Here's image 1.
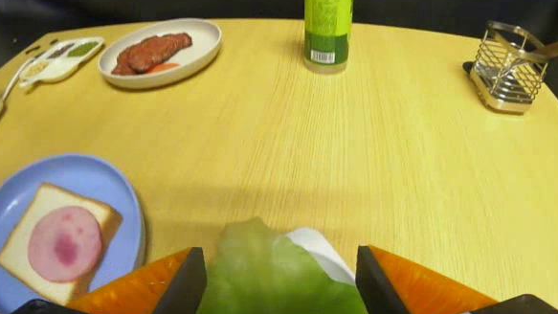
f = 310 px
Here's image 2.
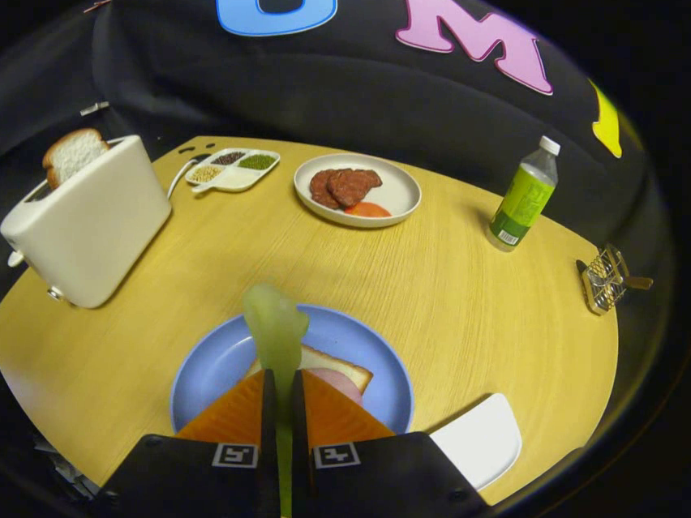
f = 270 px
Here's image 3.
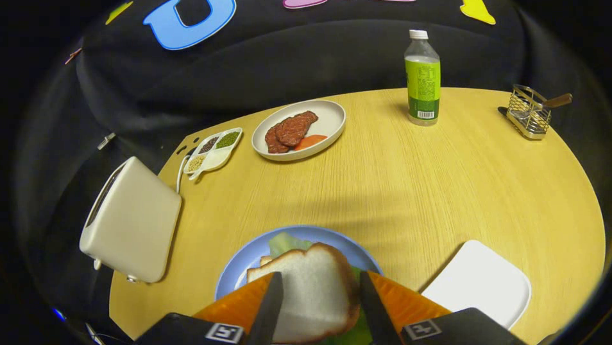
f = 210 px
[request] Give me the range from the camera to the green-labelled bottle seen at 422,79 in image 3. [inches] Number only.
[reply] 11.1
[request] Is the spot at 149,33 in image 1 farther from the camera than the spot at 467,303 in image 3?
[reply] Yes
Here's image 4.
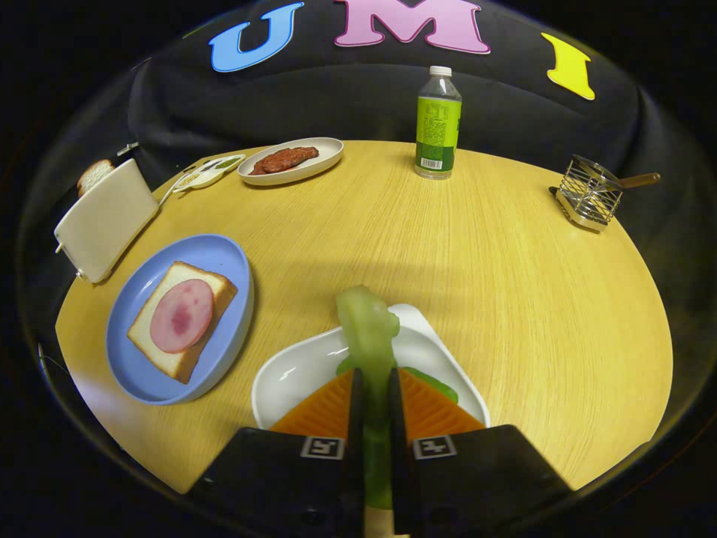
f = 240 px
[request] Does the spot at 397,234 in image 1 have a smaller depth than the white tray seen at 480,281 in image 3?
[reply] No
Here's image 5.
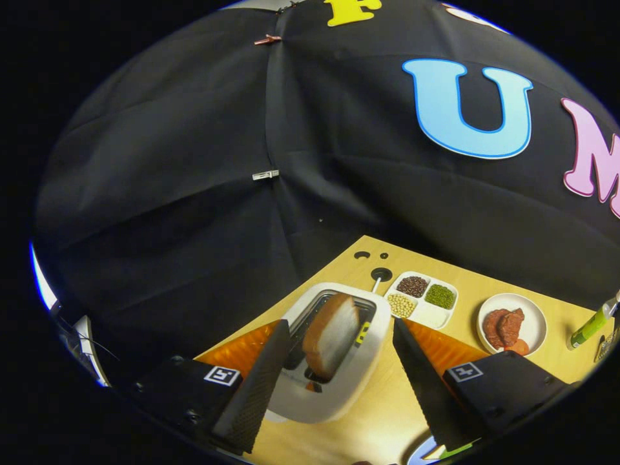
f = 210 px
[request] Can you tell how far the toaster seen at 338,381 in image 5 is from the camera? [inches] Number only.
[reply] 5.8
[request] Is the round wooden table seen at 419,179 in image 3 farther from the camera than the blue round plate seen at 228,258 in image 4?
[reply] Yes
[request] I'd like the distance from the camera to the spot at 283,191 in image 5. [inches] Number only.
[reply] 30.0
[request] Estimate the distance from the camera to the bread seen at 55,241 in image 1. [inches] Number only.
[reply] 7.8
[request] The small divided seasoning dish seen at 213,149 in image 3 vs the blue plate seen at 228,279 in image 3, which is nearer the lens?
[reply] blue plate
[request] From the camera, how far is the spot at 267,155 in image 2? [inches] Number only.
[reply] 18.9
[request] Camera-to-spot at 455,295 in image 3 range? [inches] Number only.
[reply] 5.3
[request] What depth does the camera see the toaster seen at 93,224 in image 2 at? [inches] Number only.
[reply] 7.2
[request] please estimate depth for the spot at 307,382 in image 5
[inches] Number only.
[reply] 6.1
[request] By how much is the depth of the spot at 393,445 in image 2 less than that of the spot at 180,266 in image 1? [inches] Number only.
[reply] 2.5
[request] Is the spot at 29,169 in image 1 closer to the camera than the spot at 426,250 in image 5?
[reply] Yes
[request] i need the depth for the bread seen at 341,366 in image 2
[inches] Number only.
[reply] 7.9
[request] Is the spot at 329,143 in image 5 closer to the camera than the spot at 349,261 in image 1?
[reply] No
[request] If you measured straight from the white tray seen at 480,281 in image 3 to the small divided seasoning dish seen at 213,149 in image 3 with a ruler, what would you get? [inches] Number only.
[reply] 23.0
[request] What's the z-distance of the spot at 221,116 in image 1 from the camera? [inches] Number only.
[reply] 13.9
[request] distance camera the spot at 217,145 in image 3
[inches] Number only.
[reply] 19.9
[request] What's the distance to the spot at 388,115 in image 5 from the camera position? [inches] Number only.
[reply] 17.3
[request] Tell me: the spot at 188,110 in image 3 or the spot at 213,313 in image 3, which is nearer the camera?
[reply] spot at 213,313 in image 3
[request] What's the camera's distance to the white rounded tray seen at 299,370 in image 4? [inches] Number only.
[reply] 6.0
